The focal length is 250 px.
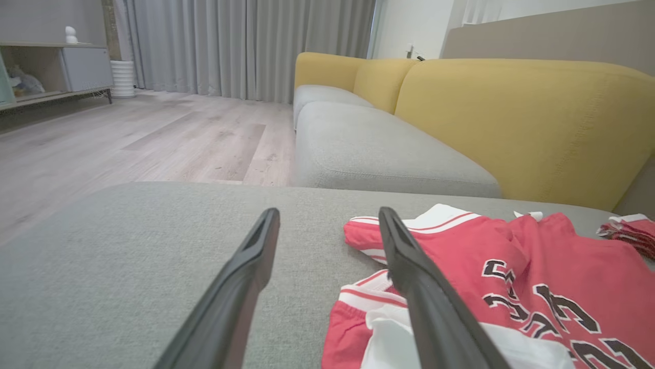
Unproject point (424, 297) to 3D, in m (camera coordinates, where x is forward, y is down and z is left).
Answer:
(0.069, 0.028, -0.027)

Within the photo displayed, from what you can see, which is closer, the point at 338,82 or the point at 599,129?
the point at 599,129

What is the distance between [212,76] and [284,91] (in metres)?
0.96

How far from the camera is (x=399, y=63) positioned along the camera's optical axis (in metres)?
1.64

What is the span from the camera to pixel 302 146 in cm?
89.5

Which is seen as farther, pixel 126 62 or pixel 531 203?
pixel 126 62

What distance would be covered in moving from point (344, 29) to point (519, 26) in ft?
8.60

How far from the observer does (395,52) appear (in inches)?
95.57

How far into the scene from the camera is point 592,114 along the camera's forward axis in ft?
1.83

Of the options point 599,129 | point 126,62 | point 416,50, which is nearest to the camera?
point 599,129

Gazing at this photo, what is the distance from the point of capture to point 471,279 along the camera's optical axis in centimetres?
20.9

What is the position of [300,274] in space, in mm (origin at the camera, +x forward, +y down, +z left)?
(231, 73, 26)

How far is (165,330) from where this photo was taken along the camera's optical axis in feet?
0.57

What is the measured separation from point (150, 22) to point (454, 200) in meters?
3.99

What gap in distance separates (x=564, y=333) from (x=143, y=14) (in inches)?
166.14

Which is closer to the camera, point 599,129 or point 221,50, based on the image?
point 599,129

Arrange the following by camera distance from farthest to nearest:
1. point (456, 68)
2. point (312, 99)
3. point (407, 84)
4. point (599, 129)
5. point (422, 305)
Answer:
point (312, 99) → point (407, 84) → point (456, 68) → point (599, 129) → point (422, 305)

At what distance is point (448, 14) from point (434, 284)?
210.2 centimetres

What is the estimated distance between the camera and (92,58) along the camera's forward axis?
77.93 inches

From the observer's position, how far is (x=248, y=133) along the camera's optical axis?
1956mm

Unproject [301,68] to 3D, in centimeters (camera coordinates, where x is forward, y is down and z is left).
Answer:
(274.0, -139.8, 29.3)

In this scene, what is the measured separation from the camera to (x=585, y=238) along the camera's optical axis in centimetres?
32.2

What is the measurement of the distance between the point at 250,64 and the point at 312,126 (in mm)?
2880
